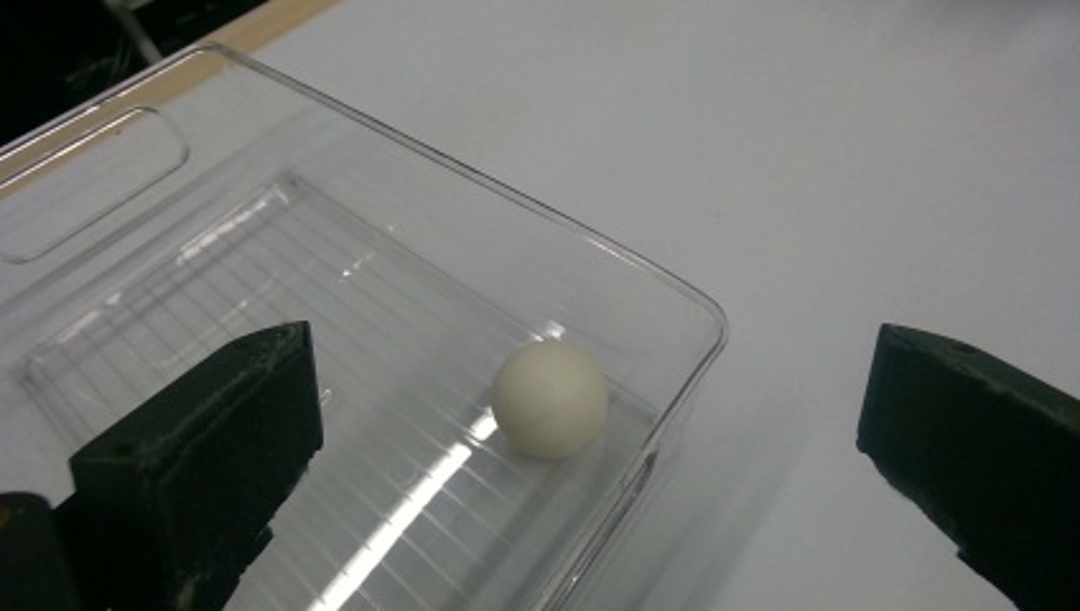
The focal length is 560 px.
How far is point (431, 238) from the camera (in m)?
0.278
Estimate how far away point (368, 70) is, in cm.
36.5
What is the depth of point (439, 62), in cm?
36.4
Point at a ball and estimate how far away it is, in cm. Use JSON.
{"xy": [554, 398], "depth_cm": 18.0}
